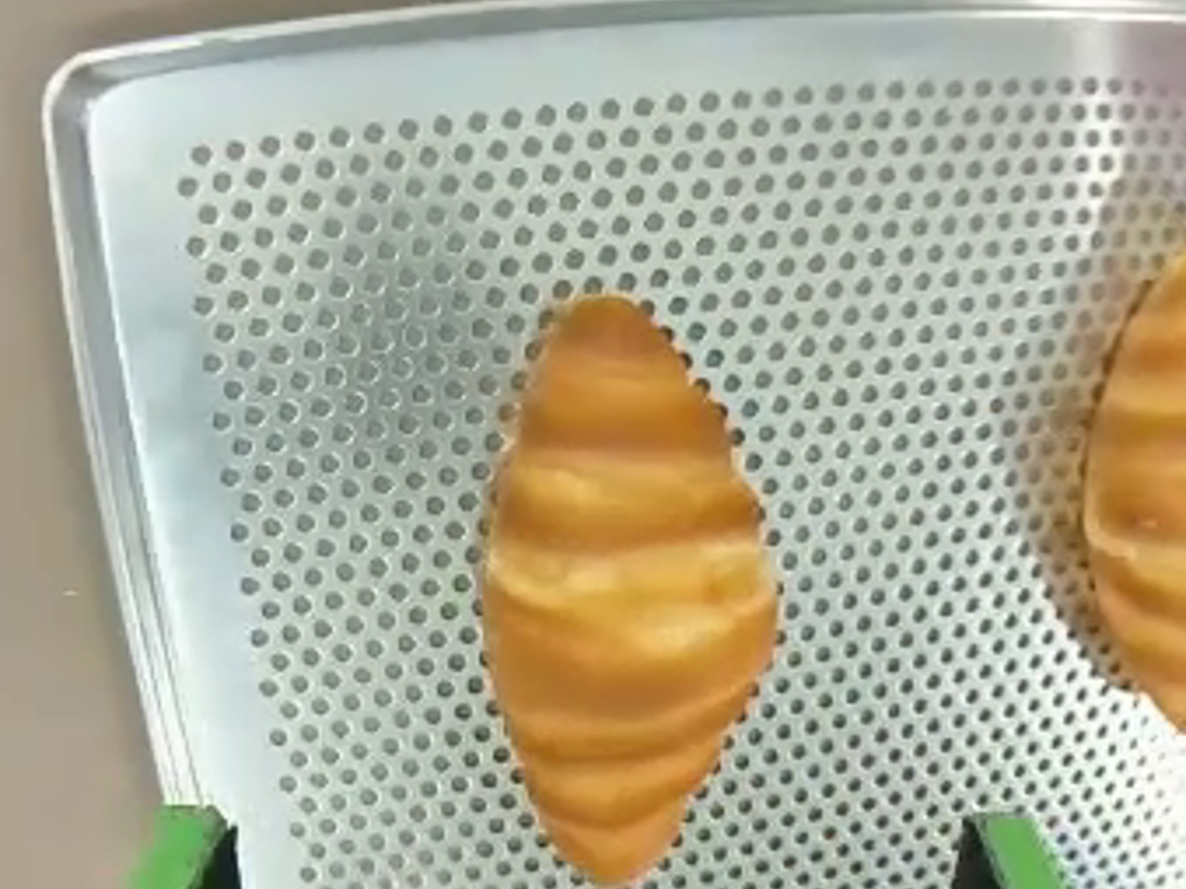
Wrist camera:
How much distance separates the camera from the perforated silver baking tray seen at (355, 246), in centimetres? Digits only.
29.1

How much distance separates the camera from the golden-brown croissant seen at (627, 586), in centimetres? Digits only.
27.4

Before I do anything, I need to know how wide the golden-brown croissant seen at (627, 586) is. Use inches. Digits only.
2.7

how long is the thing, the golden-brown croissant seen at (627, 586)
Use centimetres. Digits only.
14.6

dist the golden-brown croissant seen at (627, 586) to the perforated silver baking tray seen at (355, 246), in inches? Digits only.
4.0

